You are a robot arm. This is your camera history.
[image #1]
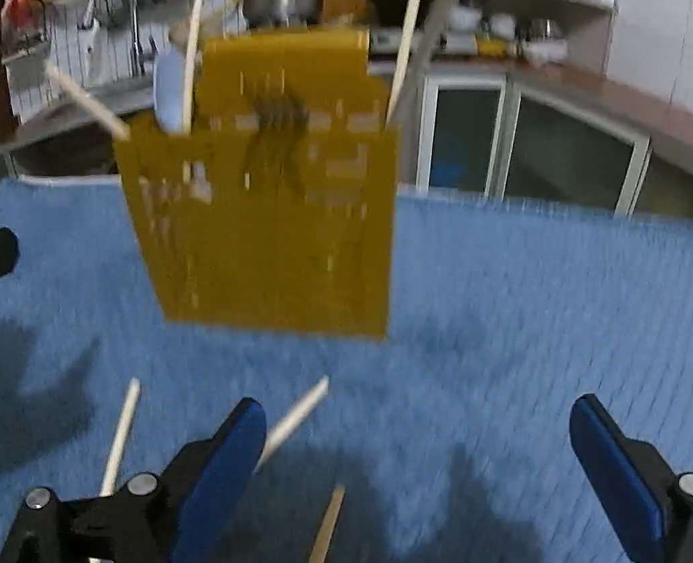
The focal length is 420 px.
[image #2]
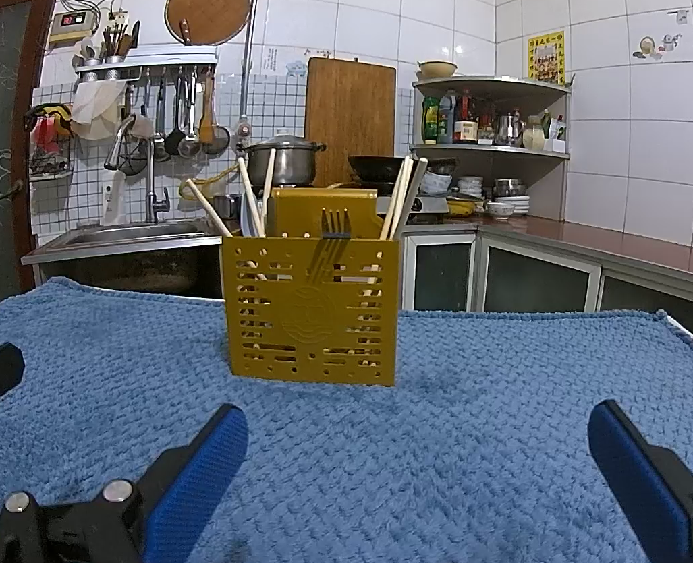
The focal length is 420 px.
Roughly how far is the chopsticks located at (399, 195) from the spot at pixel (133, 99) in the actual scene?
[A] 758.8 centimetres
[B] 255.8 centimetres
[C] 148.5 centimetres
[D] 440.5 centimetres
C
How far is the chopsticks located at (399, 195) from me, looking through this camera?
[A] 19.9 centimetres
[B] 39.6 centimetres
B
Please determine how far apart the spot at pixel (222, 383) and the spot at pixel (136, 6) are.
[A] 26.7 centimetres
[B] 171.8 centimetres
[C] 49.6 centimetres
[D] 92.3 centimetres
B
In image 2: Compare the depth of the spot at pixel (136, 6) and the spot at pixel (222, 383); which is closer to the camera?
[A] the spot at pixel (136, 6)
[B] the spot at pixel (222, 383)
B
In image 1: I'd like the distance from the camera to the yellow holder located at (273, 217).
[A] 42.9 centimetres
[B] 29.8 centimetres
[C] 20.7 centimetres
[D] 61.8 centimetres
C
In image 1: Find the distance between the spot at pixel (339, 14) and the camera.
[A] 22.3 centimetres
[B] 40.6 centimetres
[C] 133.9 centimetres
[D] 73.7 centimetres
C
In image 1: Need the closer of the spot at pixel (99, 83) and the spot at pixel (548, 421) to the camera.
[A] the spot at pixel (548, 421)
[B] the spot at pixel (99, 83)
A
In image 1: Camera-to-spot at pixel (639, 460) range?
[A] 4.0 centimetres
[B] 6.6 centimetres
B
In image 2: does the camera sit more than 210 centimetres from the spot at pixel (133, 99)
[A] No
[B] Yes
A
